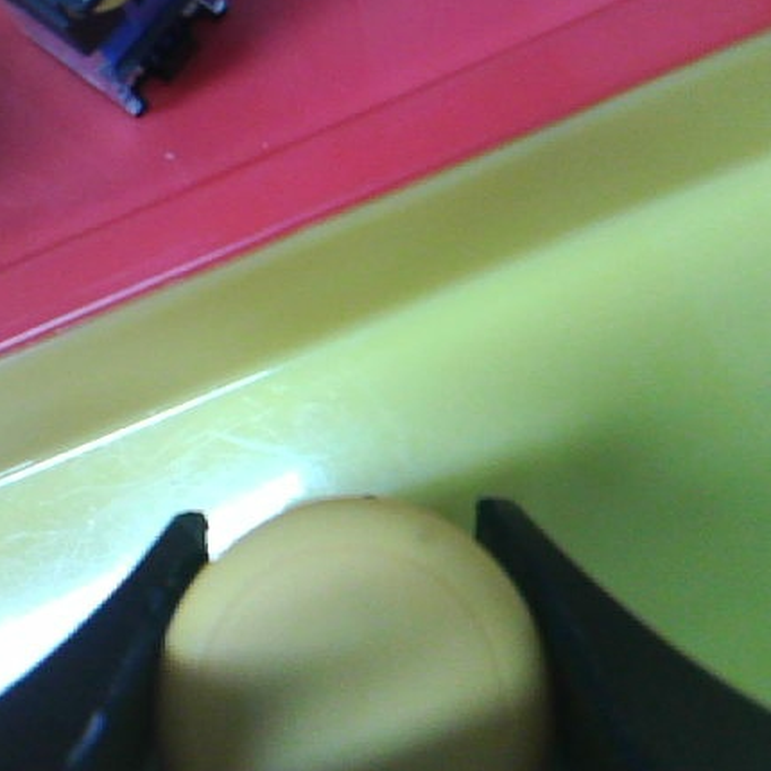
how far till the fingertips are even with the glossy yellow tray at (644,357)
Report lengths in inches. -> 2.0 in.
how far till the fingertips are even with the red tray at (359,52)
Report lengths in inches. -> 3.5 in.
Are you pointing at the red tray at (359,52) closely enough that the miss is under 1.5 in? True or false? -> False.
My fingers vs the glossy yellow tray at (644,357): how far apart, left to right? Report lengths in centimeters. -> Right: 5.3 cm.
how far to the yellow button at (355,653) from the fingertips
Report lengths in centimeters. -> 3.5 cm.
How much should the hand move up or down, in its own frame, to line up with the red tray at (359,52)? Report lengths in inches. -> Up: 2.4 in.
